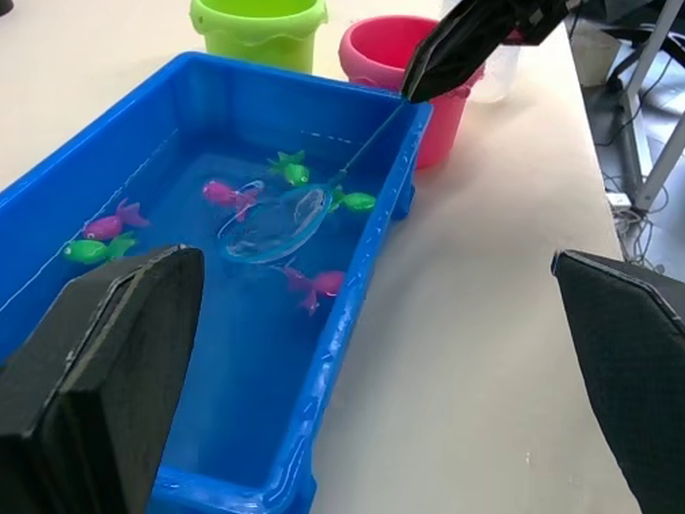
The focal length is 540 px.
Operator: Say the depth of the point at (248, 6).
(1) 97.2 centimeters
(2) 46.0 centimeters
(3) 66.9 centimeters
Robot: 2
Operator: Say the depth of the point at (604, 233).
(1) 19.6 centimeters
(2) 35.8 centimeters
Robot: 2
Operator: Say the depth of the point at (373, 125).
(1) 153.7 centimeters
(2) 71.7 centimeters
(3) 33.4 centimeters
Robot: 3
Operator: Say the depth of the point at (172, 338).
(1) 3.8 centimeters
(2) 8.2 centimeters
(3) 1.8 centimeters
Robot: 2
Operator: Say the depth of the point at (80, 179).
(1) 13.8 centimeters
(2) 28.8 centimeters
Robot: 2
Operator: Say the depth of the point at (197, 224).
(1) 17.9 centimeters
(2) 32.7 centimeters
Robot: 2
